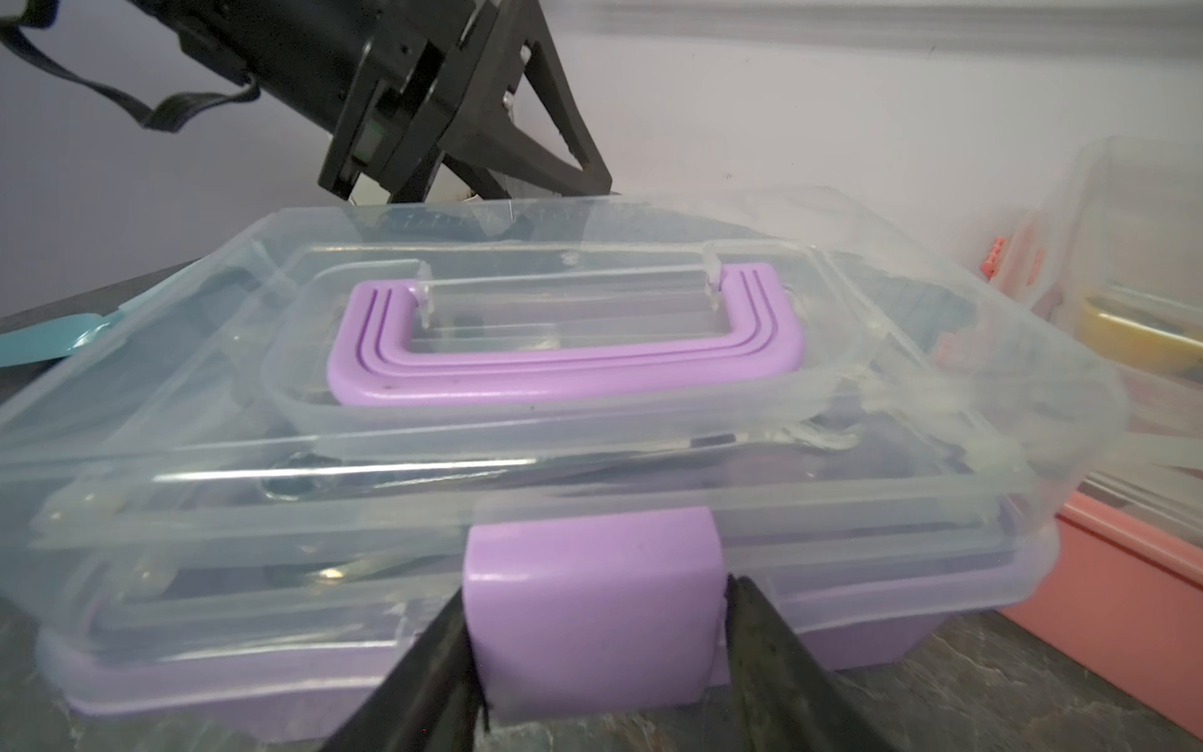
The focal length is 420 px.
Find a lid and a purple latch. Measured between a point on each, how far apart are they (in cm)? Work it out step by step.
Lid: at (524, 395), depth ≈ 9.7 cm
Purple latch: at (591, 596), depth ≈ 7.3 cm
Offset across the image ≈ 3.5 cm
Depth offset = 9.7 − 7.3 = 2.4 cm
Total distance = √(offset across the image² + depth offset²) = √(3.5² + 2.4²) = 4.2 cm
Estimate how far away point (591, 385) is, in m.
0.10
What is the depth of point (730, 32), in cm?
43.9
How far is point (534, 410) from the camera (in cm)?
9.6
